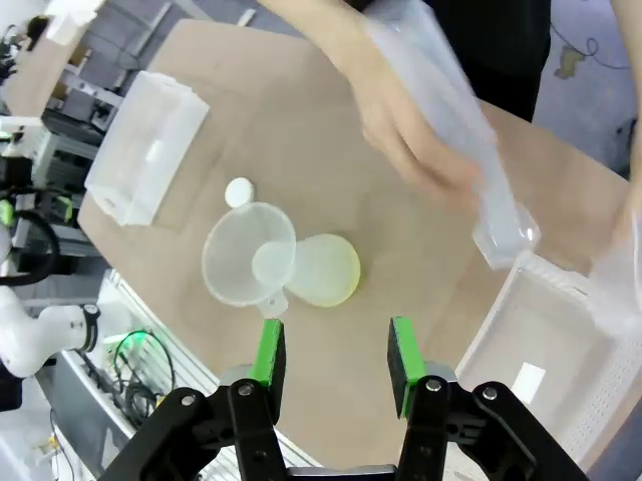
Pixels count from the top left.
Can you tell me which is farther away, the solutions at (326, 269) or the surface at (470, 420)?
The solutions at (326, 269).
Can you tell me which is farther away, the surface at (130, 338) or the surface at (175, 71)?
The surface at (130, 338).
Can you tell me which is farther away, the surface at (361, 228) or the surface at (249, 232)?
The surface at (361, 228).
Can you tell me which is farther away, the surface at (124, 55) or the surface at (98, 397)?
The surface at (124, 55).
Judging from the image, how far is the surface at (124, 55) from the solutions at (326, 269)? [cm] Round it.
300 cm.
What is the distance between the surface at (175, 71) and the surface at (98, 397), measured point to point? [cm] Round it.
90 cm.
